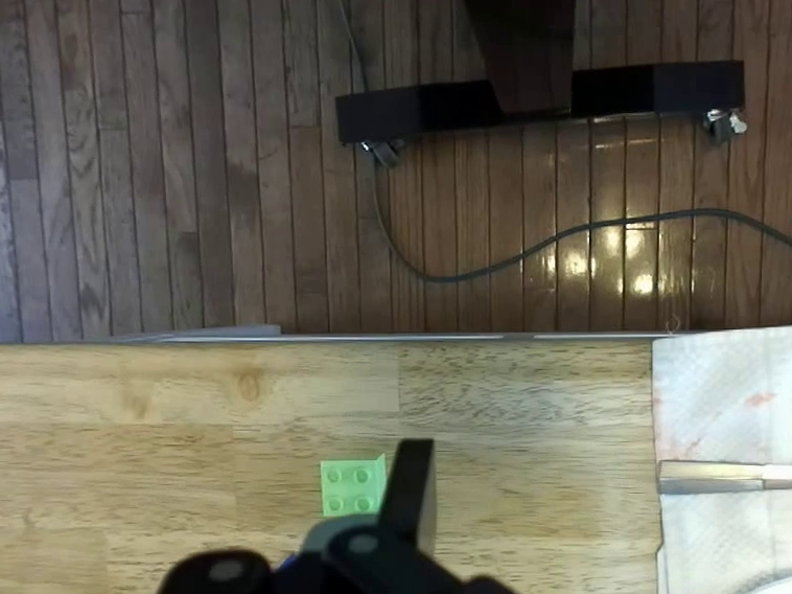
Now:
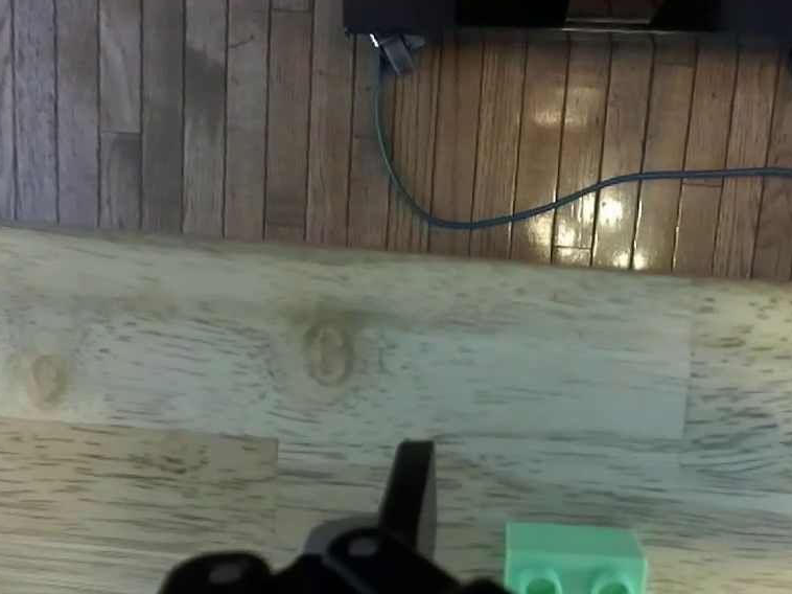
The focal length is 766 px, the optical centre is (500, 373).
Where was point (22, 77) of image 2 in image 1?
[108, 199]
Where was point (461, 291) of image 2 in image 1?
[299, 358]
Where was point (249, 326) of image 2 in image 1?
[215, 380]
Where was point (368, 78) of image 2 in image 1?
[366, 172]
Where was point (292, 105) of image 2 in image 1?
[310, 198]
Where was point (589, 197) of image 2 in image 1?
[550, 246]
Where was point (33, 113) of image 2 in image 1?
[118, 225]
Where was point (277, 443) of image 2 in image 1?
[231, 428]
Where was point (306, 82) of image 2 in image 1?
[319, 179]
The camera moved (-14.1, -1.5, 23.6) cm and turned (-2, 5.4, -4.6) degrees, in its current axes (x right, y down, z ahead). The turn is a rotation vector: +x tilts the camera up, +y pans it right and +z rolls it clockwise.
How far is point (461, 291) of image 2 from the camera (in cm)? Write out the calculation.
In image 1: (299, 358)
Lens distortion: small
Corrected for the turn = (299, 358) rotated by (2, -5.4, 4.6) degrees = (222, 311)
Parallax in x = 222 - 461 = -239 px
Pixels from centre = 222 - 500 = -278 px
Depth = (focal length * move right - pixels from centre * move ahead) / parallax = (766 * (-14.1) - (-278) * 23.6) / (-239) = (-10800.6 - (-6560.8)) / (-239) = -4239.8 / (-239) = 17.7 cm
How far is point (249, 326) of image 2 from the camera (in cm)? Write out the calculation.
In image 1: (215, 380)
Lens distortion: small
Corrected for the turn = (215, 380) rotated by (2, -5.4, 4.6) degrees = (131, 326)
Parallax in x = 131 - 249 = -118 px
Pixels from centre = 131 - 500 = -369 px
Depth = (focal length * move right - pixels from centre * move ahead) / parallax = (766 * (-14.1) - (-369) * 23.6) / (-118) = (-10800.6 - (-8708.4)) / (-118) = -2092.2 / (-118) = 17.7 cm
